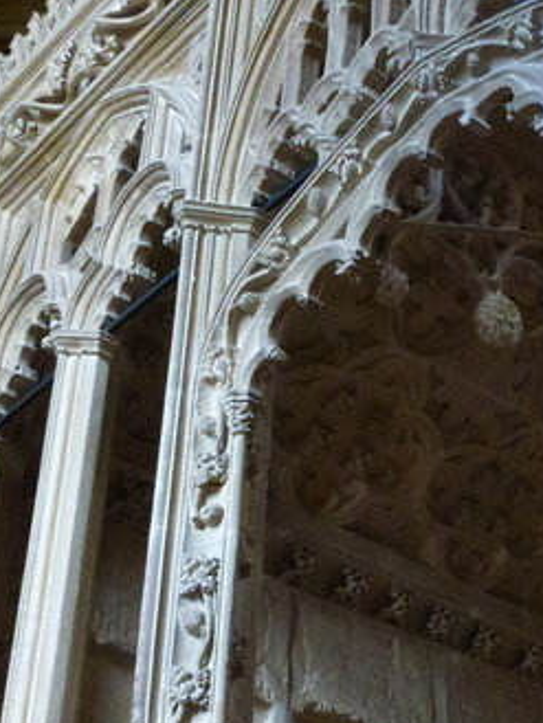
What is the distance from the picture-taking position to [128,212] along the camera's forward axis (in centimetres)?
769

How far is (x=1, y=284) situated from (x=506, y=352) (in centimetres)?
267

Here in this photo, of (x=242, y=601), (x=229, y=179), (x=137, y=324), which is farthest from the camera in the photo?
(x=137, y=324)

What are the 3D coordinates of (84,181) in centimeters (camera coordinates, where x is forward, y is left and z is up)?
(820, 93, 90)

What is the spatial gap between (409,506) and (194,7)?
2.73 meters

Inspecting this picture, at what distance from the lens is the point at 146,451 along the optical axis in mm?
8452

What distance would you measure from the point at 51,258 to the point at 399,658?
273 centimetres

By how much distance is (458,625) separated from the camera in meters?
8.51

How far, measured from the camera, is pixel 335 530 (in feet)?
26.6

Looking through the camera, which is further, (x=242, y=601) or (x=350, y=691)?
(x=350, y=691)

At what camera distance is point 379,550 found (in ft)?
27.2

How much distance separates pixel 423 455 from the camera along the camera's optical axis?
8286 millimetres

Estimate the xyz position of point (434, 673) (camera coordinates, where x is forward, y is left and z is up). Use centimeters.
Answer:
(840, -87, -167)

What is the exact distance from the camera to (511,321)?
7573 mm

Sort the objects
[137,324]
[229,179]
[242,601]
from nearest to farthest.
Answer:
[242,601] → [229,179] → [137,324]

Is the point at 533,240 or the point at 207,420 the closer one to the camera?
the point at 207,420

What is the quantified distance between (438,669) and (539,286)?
2170 millimetres

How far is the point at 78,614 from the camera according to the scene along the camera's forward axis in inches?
272

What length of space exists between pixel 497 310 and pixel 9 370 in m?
2.49

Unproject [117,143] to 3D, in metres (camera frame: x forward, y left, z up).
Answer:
(8.04, 0.75, 1.06)

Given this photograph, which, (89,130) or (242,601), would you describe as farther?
(89,130)

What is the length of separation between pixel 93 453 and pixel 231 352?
1.21m

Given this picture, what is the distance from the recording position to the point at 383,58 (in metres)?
6.19
